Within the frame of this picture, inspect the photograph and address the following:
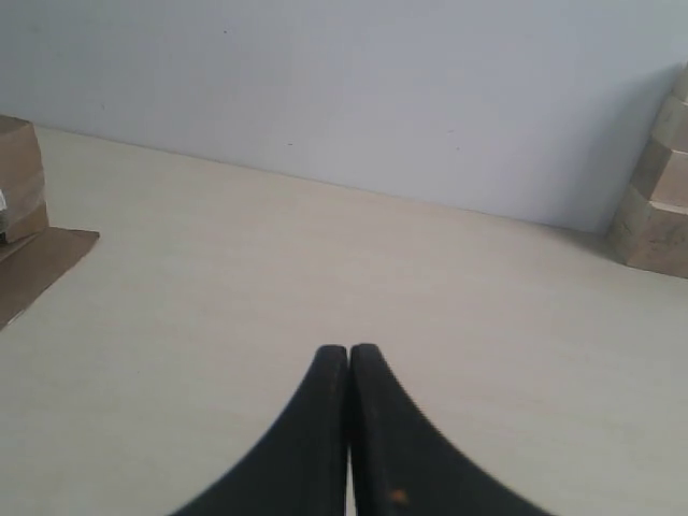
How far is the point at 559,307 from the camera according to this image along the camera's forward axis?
51.7cm

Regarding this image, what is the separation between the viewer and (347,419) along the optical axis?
0.097m

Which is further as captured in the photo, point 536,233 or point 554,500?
point 536,233

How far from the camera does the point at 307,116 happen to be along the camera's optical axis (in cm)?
65.3

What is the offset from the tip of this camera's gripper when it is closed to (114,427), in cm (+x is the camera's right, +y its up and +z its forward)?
(-14.0, -8.2, 20.6)

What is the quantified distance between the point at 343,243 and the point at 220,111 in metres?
0.247

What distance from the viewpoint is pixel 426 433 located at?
80 mm

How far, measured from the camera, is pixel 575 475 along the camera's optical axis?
345 millimetres

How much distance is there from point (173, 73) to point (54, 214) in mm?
231

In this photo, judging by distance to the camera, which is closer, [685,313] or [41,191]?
[41,191]

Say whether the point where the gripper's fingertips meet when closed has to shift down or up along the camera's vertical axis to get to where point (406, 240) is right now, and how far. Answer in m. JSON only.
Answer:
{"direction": "up", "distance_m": 0.031}

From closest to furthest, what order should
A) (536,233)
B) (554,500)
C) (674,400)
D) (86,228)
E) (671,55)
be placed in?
(554,500), (674,400), (86,228), (671,55), (536,233)

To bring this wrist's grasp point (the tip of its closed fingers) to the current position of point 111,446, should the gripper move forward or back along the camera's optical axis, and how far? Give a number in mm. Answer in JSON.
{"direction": "forward", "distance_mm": 194}

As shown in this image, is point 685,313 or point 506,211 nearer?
point 685,313

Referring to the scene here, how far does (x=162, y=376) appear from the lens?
367mm

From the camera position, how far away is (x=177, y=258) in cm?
49.2

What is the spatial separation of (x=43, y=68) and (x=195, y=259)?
378 mm

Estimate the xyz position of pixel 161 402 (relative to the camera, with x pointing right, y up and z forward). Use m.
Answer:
(-0.117, -0.108, 0.347)

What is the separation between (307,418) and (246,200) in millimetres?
547

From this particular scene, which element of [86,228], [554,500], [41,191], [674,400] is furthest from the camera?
[86,228]

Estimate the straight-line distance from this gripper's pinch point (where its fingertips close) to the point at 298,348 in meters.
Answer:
0.297

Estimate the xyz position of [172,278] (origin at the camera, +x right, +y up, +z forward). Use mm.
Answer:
(-148, -36, 465)

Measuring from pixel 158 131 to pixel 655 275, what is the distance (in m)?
0.626

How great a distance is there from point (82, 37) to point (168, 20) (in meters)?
0.115

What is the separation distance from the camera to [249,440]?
0.332m

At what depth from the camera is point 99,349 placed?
379mm

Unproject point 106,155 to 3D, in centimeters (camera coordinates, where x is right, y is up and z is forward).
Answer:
(-29.2, 10.2, 66.3)
